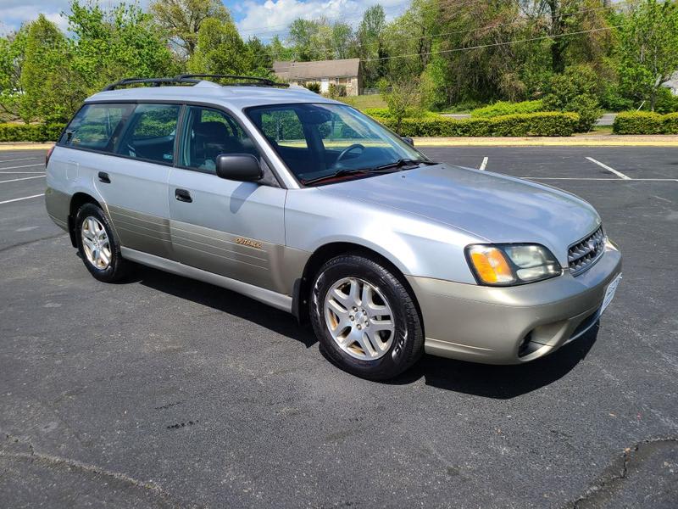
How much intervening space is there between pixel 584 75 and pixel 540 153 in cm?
1077

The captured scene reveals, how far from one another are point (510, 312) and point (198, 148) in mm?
2628

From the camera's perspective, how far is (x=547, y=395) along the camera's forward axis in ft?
10.3

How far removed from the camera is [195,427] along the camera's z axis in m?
2.89

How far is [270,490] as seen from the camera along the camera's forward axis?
7.89ft

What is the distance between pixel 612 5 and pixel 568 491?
44.8 m

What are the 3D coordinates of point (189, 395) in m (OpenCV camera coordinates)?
(-0.88, 0.83, 3.20)

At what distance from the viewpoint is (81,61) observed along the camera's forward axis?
27656 millimetres

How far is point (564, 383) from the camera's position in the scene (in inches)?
128

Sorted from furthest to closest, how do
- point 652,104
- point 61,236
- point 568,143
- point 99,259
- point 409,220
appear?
1. point 652,104
2. point 568,143
3. point 61,236
4. point 99,259
5. point 409,220

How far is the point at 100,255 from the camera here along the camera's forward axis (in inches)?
201

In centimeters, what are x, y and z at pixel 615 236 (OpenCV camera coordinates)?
(331, -22, 654)

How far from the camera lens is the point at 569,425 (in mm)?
2826

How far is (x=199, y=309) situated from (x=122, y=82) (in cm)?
251

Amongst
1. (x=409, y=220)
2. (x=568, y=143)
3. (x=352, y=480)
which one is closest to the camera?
(x=352, y=480)

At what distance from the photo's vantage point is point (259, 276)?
3.76 meters

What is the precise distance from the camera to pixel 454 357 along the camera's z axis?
2.99 meters

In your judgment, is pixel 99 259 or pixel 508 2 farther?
pixel 508 2

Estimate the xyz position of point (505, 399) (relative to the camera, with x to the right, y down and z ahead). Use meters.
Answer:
(0.95, 0.83, 3.10)

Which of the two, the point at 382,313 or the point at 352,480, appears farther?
the point at 382,313

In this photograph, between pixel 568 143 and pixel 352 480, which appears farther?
pixel 568 143

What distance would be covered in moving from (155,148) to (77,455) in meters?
2.58

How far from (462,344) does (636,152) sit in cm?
1627
